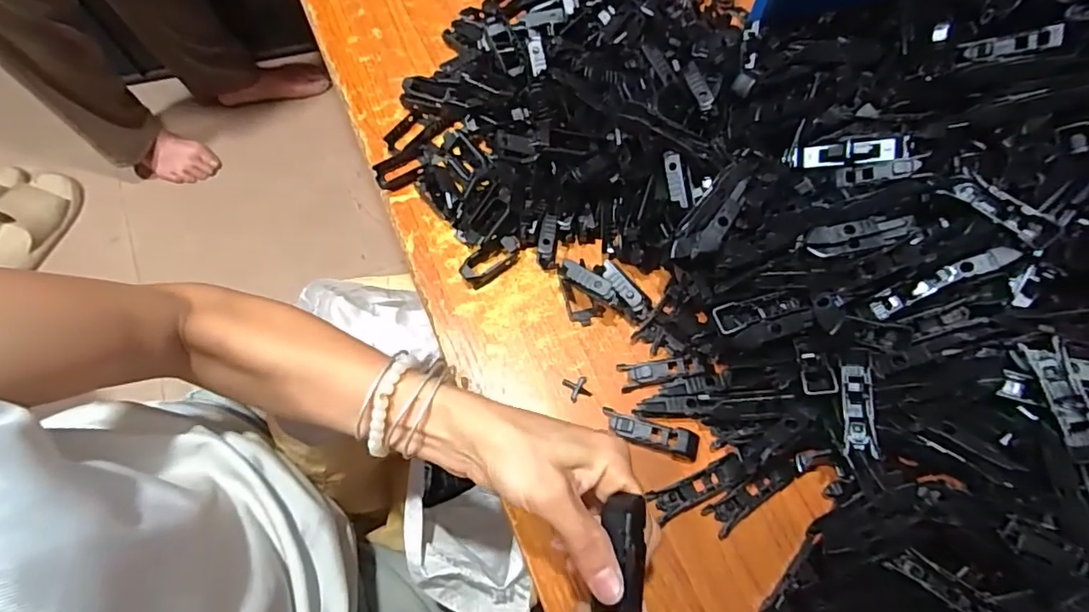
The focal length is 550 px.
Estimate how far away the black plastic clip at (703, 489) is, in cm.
36.6
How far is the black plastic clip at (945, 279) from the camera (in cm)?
36.4
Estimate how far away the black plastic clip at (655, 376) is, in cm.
39.6
